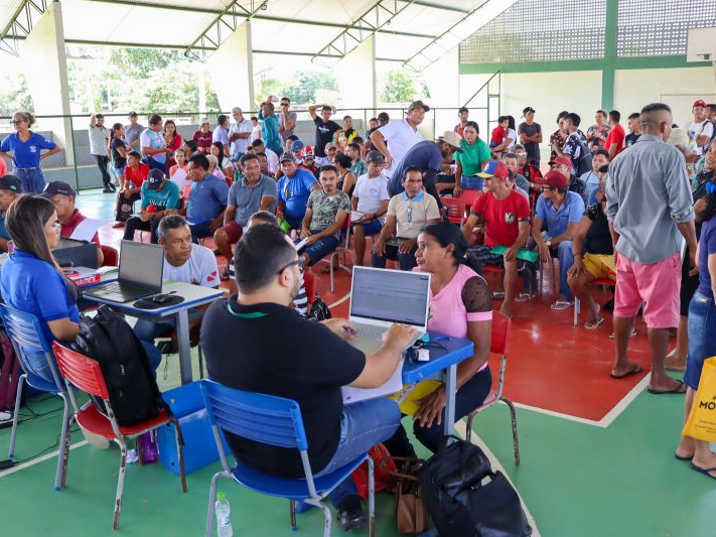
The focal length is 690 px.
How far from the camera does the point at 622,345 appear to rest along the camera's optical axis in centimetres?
425

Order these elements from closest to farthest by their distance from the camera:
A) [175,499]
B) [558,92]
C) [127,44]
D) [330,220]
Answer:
[175,499] → [330,220] → [127,44] → [558,92]

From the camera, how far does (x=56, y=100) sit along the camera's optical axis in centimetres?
1489

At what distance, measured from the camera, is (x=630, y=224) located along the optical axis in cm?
397

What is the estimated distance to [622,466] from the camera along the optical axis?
325 centimetres

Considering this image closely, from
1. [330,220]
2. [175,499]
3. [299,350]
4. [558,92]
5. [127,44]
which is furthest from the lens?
[558,92]

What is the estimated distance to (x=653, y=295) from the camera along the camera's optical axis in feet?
12.8

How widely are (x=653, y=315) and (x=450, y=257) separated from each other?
1570 millimetres

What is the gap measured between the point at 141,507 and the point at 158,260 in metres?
1.33

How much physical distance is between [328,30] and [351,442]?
18653mm

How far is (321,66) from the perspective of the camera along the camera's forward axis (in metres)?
20.8

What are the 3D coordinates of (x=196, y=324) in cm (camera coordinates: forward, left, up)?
(427, 99, -35)

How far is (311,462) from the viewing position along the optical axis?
7.60 feet

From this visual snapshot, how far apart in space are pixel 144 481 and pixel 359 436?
4.58 ft

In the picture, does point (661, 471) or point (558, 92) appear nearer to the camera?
point (661, 471)

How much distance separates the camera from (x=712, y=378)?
294cm

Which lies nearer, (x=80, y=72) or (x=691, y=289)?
(x=691, y=289)

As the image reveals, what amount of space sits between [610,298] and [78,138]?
1341cm

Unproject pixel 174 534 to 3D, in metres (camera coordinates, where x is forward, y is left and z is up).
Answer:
(2.87, 0.76, -1.10)

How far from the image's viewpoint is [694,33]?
55.7ft

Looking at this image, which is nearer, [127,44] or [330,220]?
[330,220]

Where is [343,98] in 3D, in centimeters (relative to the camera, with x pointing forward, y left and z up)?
(2135, 43, 526)

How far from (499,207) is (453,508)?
3.59 m
